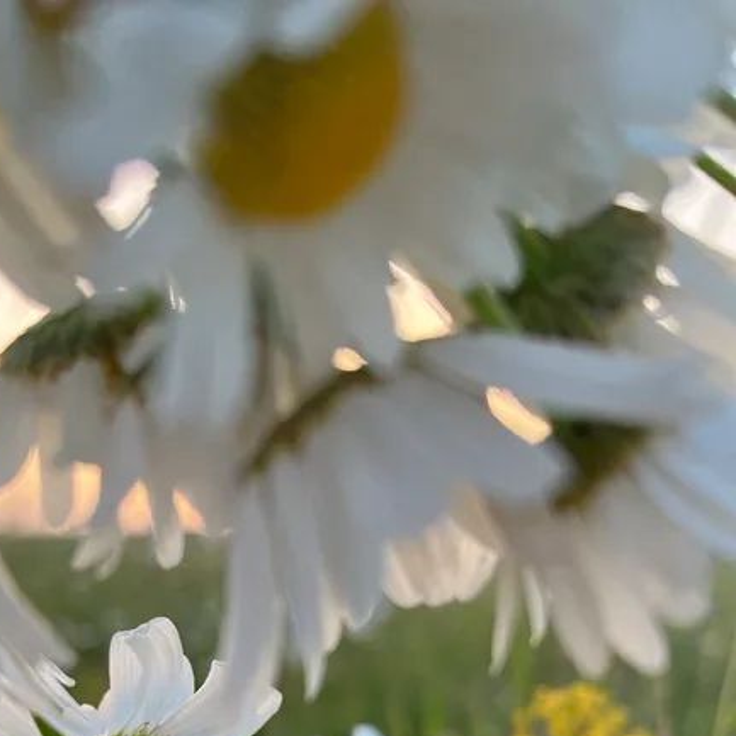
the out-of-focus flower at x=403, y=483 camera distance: 189mm
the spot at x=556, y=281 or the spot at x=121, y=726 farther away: the spot at x=121, y=726
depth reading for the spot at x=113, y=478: 216mm
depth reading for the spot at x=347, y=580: 193mm
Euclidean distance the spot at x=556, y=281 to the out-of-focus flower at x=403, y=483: 30mm
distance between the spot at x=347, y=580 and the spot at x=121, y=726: 102mm
